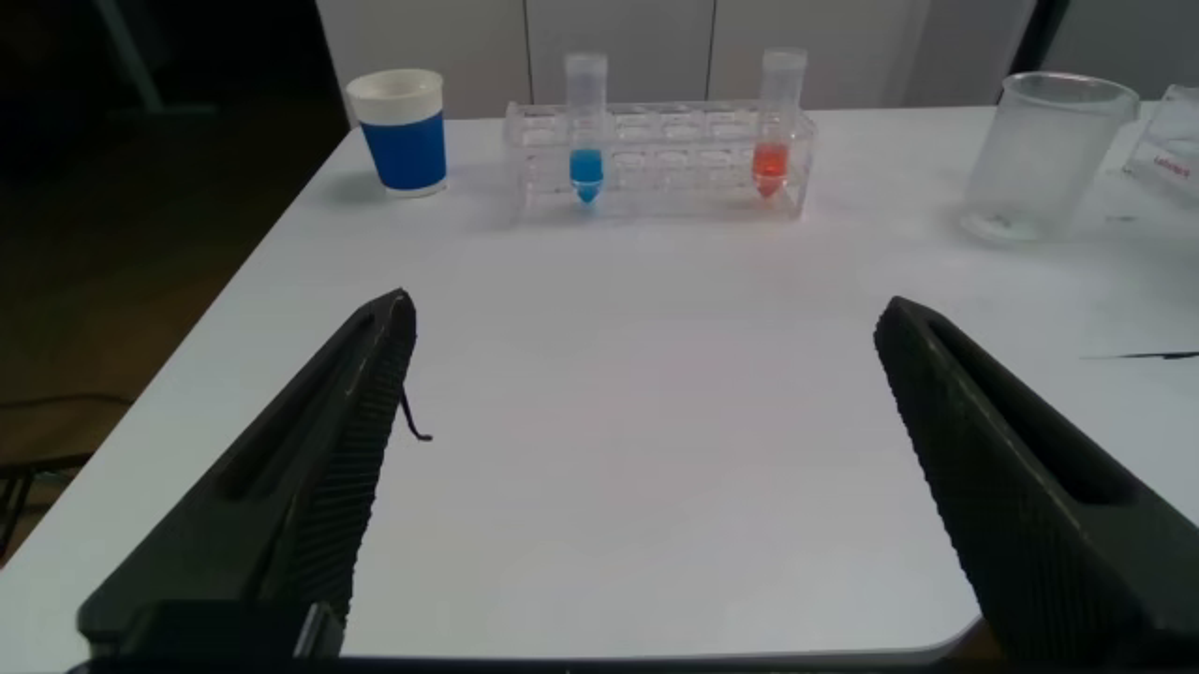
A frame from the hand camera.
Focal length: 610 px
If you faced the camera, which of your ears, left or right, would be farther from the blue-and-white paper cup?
left
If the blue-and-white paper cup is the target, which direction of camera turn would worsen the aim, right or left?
right
